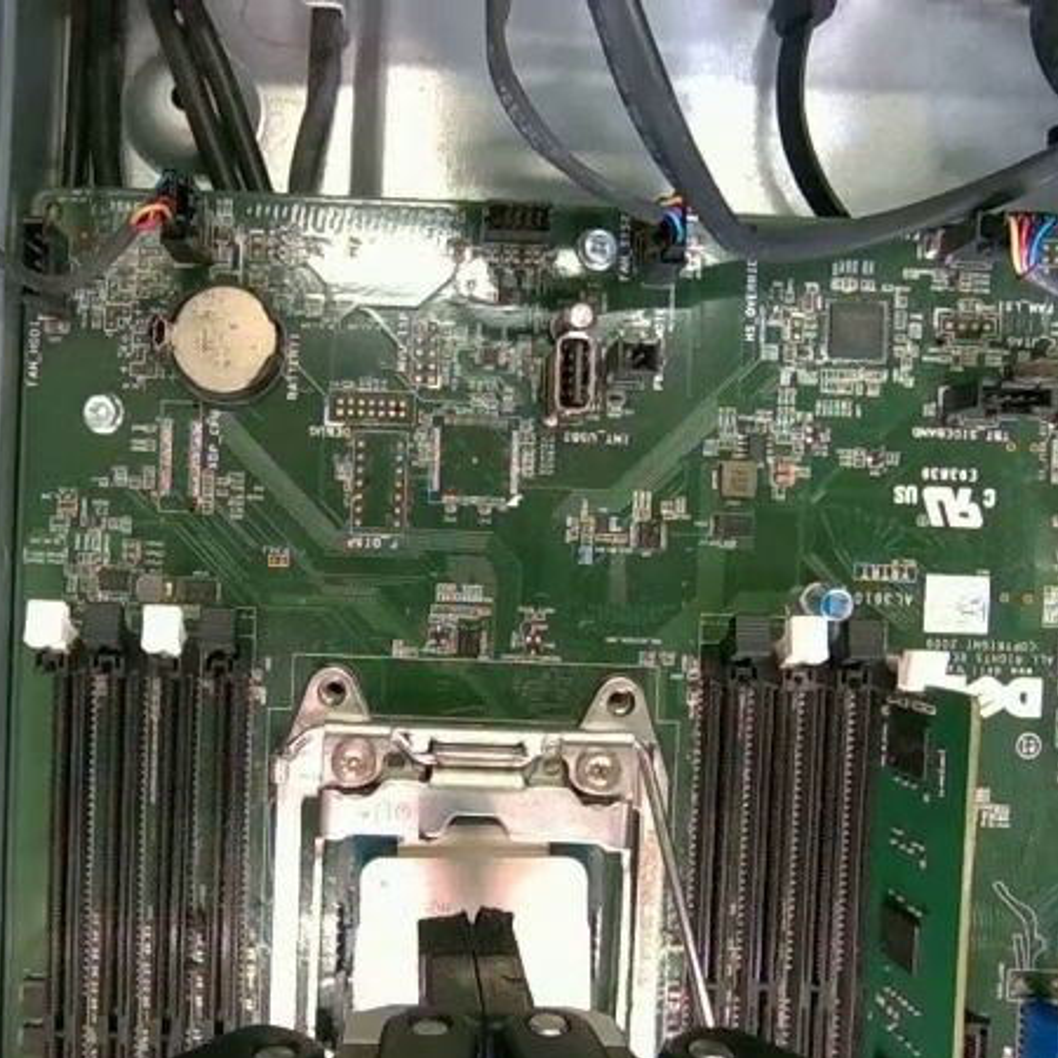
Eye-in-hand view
**Question:** For a two-finger grasp, how wide is the chip seen at (x=854, y=323) in centimeters? Just the number.
**Answer:** 1.2

